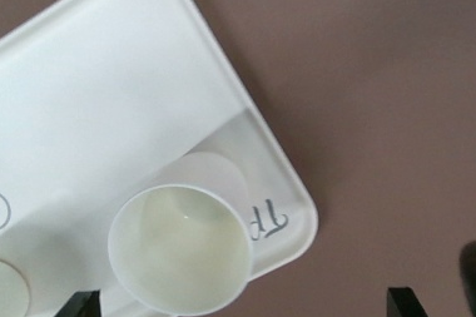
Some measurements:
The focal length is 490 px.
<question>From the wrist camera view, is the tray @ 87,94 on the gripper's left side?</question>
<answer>Yes.</answer>
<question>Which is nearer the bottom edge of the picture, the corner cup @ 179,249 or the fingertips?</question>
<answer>The fingertips.</answer>
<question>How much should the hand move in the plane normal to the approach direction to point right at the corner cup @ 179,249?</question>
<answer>5.2 cm left, 4.5 cm down.</answer>
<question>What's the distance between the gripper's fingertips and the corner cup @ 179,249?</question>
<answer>16.9 cm.</answer>
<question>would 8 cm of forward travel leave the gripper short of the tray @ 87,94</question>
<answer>Yes.</answer>
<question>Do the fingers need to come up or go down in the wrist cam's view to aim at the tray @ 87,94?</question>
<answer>Up.</answer>
